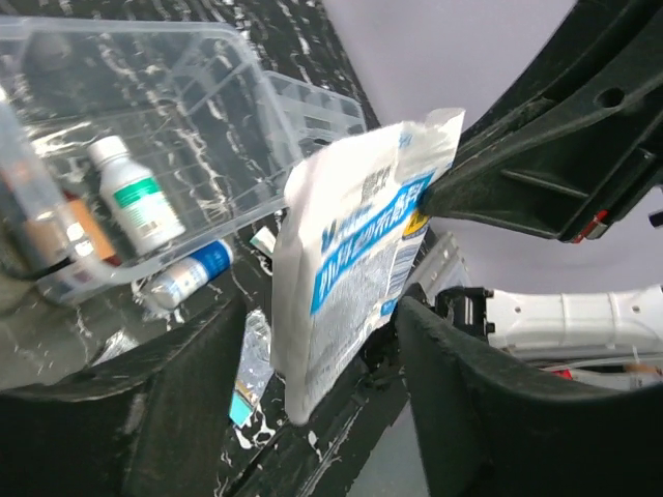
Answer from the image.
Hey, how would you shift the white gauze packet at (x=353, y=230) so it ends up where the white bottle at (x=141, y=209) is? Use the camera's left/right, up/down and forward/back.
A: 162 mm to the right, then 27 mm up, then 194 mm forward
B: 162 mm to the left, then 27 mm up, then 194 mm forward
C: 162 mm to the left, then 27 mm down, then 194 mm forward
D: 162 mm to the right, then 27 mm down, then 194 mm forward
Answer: B
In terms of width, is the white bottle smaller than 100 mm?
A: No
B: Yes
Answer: B
